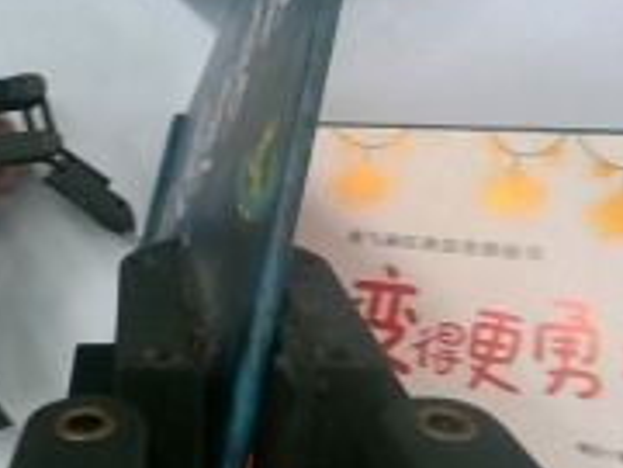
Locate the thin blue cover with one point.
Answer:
(264,105)

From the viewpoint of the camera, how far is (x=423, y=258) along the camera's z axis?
283 mm

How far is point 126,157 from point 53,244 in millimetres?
50

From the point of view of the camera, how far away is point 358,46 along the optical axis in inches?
12.64

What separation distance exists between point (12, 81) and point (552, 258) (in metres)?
0.203

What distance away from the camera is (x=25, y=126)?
0.285 meters

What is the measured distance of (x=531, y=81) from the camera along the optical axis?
30.0 cm

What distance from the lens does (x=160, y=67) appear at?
340 mm

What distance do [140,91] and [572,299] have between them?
0.196 metres

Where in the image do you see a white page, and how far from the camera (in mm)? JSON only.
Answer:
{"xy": [597, 365], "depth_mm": 258}

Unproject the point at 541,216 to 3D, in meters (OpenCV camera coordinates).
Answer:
(0.076, -0.006, 0.280)

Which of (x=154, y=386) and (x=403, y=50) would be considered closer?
(x=154, y=386)

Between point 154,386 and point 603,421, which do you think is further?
point 603,421

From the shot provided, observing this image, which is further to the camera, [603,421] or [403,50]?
[403,50]

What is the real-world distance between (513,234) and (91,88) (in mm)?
195

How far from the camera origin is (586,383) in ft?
0.843

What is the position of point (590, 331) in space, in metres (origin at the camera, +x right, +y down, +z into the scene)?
(0.086, 0.031, 0.263)

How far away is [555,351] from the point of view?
262 mm

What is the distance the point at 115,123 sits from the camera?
334 mm
